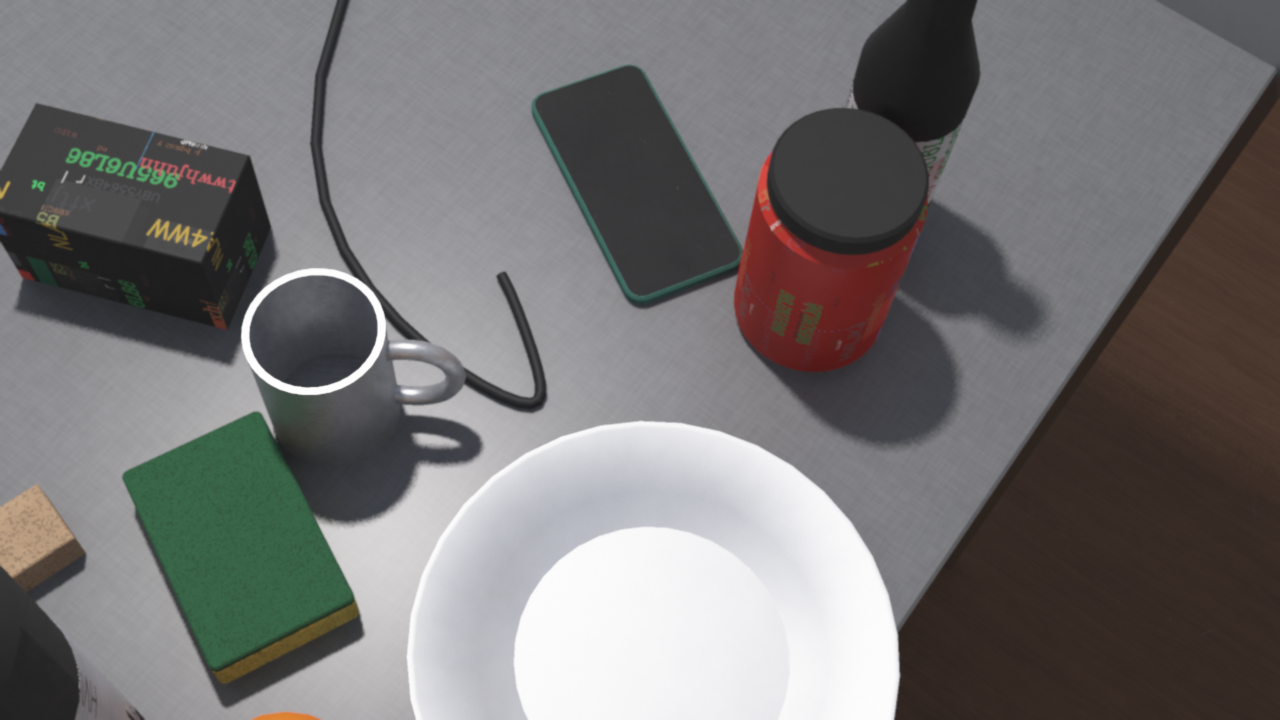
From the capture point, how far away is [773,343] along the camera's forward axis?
83.7 cm

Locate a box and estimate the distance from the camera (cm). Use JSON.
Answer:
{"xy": [131, 215], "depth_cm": 79.6}

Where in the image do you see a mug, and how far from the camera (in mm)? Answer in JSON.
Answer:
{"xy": [326, 349], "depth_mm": 839}

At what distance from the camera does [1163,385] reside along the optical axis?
1.911 metres

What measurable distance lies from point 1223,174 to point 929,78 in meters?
0.400

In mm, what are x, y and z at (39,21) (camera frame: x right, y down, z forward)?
(-356, -201, 935)

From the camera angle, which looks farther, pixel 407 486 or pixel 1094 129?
pixel 1094 129

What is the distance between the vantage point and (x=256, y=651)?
74.9 centimetres

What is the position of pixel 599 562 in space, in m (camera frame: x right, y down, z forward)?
(-0.021, 0.103, 0.799)

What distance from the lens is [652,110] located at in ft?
3.018

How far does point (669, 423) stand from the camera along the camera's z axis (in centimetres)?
81.4

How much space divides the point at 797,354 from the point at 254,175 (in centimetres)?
30.2

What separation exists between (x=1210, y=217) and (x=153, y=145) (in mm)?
1559

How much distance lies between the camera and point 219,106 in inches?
36.03

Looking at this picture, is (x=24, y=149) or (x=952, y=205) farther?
(x=952, y=205)

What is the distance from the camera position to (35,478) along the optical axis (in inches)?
31.80

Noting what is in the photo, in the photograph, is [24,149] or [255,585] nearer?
[255,585]

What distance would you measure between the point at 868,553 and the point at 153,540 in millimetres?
351

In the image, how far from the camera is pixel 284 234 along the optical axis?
87.9cm
